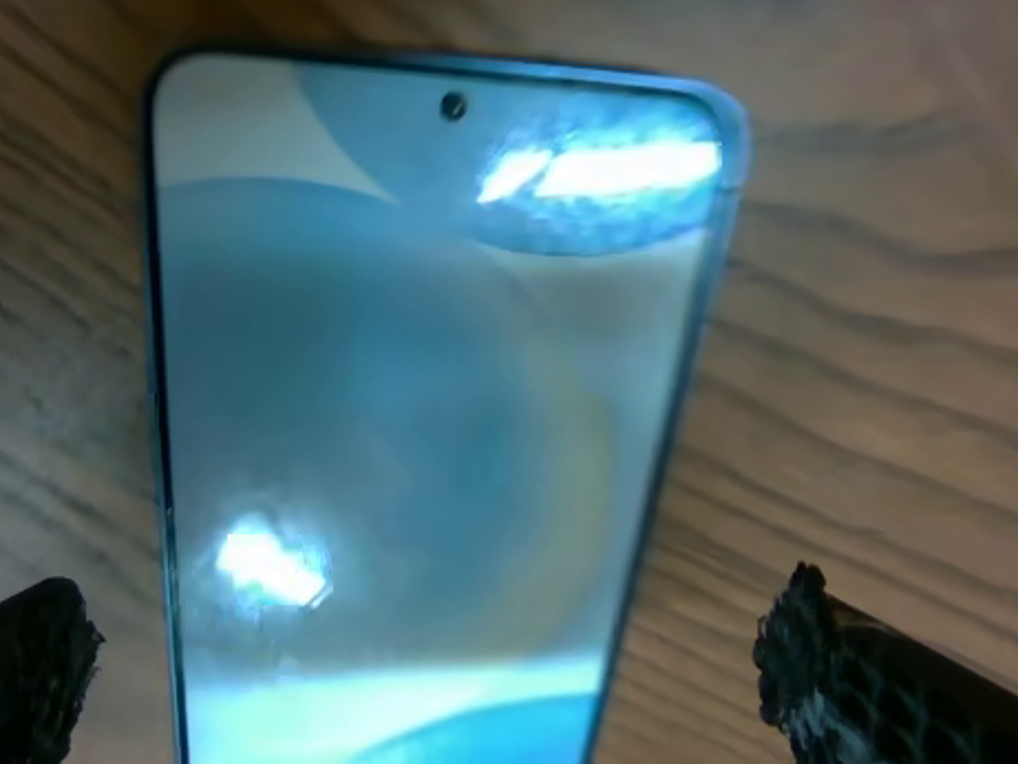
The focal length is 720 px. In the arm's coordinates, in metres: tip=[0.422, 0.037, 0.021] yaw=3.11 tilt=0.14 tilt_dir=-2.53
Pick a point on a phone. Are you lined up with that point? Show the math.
Phone: at (429, 389)
Going straight down, the gripper lands at: (419, 523)
Offset right in the image ≈ 0.001 m
Offset up in the image ≈ 0.023 m
Image right, in the arm's axes = (cos(yaw), sin(yaw)) = (cos(3.11), sin(3.11)) = (-1.000, 0.032)
Image up, in the arm's axes = (-sin(yaw), cos(yaw)) = (-0.032, -1.000)
Move = offset right × image right + offset up × image up = 0.001 × (-1.000, 0.032) + 0.023 × (-0.032, -1.000) = (-0.002, -0.023) m
Target = tip + move = (0.422, 0.037) + (-0.002, -0.023) = (0.420, 0.014) m
Distance to move = √((-0.002)² + (-0.023)²) = 0.023 m
Lined up (within 0.02 m)? 0.023 ≥ 0.02, so no
